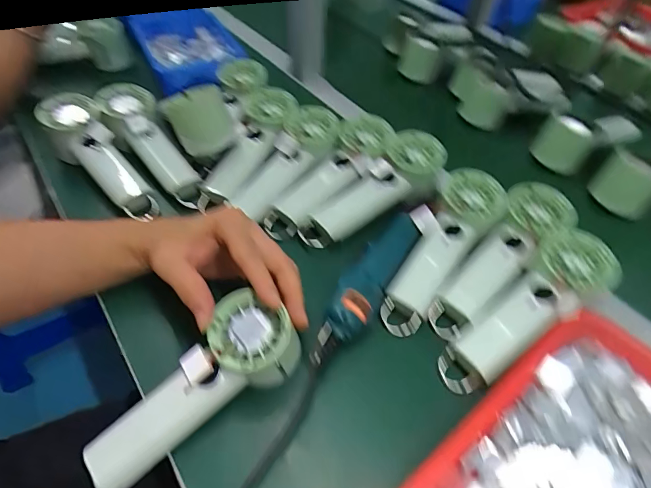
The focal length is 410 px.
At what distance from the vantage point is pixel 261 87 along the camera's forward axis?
1.830ft

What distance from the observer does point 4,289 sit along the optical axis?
0.38 m

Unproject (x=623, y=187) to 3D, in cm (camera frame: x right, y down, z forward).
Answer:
(37.7, -7.1, 52.0)

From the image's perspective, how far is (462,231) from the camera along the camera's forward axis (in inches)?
16.89

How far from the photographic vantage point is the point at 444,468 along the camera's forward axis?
0.986ft

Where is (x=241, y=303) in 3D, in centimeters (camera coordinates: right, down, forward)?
(-6.8, 4.8, 33.2)

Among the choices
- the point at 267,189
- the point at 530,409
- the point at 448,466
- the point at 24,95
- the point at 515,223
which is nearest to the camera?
the point at 448,466

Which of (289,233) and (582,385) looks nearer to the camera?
(582,385)

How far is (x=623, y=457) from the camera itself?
0.31 m

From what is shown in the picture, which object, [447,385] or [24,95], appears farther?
[24,95]

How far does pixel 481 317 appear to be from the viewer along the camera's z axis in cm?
38.2

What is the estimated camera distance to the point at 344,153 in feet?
1.62

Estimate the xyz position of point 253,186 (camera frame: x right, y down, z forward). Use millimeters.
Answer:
(-94, -75, 536)

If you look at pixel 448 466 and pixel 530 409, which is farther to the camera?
pixel 530 409

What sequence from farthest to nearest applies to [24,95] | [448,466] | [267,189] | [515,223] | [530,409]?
[24,95] → [267,189] → [515,223] → [530,409] → [448,466]

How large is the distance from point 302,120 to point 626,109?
0.58m

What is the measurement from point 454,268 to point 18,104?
63.8 centimetres

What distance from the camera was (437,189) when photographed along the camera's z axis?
18.35 inches

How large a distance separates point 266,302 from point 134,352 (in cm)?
17.0

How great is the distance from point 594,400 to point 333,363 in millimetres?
222

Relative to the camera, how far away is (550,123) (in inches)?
21.92

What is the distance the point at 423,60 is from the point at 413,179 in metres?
0.30

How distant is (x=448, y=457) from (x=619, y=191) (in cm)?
42.5
